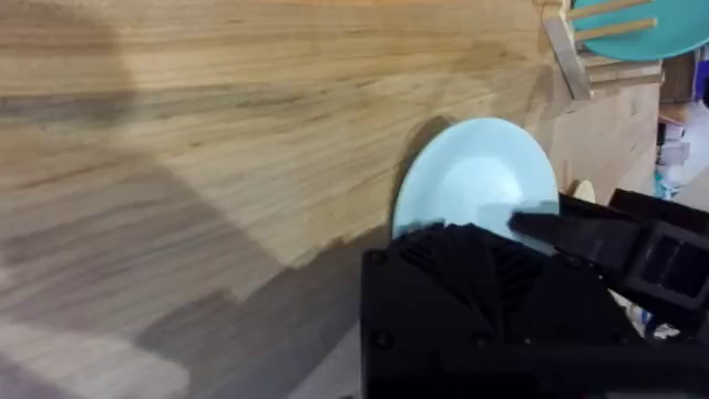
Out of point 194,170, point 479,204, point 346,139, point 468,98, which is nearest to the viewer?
point 194,170

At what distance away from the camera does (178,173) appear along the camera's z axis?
0.116 m

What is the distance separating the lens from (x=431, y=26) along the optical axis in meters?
0.208

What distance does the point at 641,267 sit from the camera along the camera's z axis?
8.27 inches

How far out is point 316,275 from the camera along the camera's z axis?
0.160m

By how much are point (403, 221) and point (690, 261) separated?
0.501 feet

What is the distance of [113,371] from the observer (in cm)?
10.7

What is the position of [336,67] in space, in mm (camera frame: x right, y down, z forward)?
(-6, -54, 160)

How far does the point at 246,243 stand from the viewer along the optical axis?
135mm

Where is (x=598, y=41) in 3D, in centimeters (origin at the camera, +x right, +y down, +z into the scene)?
(20.6, -13.5, 33.5)

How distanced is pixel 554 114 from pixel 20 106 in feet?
1.271

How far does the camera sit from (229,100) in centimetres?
12.6

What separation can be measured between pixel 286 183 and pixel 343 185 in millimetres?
30

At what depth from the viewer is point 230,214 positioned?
0.130 m

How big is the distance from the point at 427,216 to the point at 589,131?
384mm

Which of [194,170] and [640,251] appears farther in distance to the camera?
[640,251]

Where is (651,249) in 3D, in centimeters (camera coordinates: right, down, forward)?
(15.5, 2.4, 20.8)

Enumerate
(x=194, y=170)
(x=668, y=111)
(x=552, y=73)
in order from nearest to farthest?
(x=194, y=170)
(x=552, y=73)
(x=668, y=111)

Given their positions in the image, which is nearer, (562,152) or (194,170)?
(194,170)

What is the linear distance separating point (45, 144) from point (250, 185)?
0.184ft

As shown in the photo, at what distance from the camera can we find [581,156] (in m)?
0.452

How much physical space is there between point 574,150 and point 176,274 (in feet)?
1.407

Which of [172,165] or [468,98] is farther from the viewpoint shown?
[468,98]
